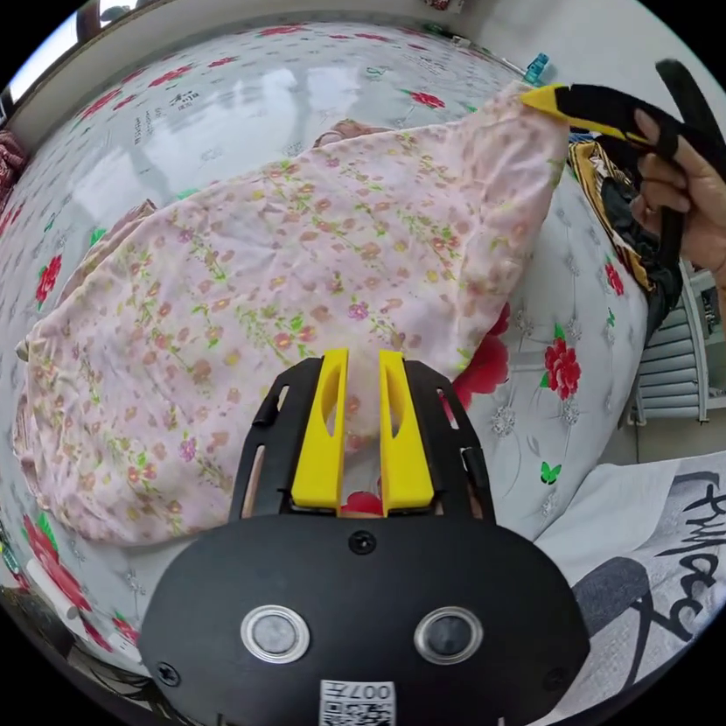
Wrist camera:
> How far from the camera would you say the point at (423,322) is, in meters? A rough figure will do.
around 0.22m
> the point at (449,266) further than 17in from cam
nope
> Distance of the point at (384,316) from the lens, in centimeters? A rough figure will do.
around 22cm
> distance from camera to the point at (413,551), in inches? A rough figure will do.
around 2in
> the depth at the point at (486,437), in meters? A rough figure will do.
around 0.25m
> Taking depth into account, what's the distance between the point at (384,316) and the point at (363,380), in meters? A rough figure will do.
around 0.06m
